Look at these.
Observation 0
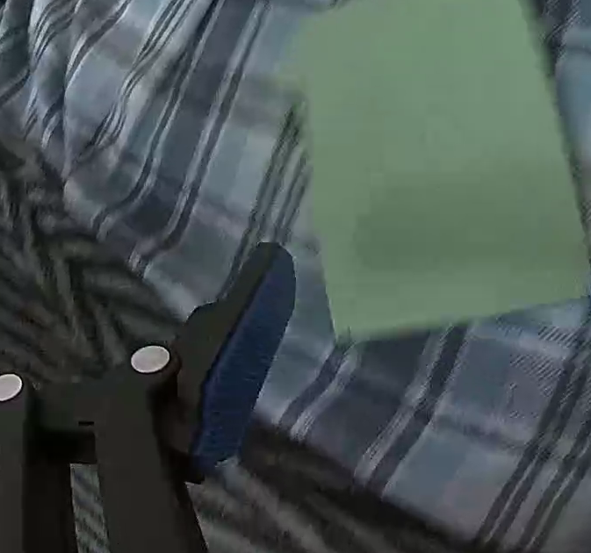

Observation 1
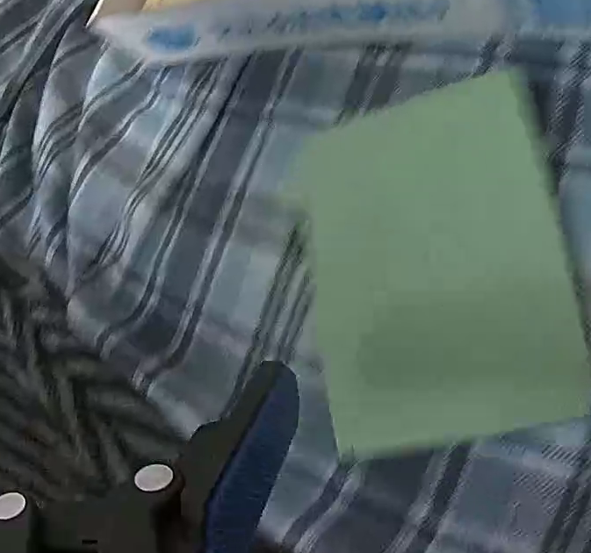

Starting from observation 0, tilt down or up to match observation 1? up
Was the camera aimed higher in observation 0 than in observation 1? no
